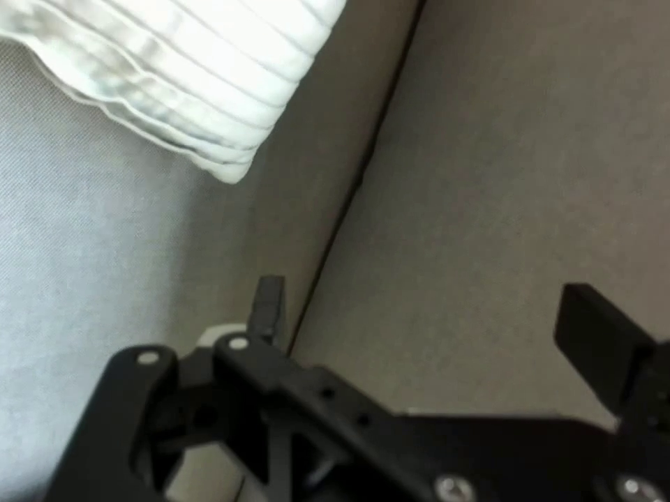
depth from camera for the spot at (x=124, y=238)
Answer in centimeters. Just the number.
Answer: 30.1
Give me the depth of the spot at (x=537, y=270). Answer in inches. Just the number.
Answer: 10.3
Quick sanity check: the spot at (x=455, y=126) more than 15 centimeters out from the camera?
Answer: yes
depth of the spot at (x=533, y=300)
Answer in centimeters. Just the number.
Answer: 26.1
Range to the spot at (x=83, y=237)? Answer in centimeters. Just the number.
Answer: 28.7
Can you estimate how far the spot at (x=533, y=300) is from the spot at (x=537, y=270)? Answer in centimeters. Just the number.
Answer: 1.5
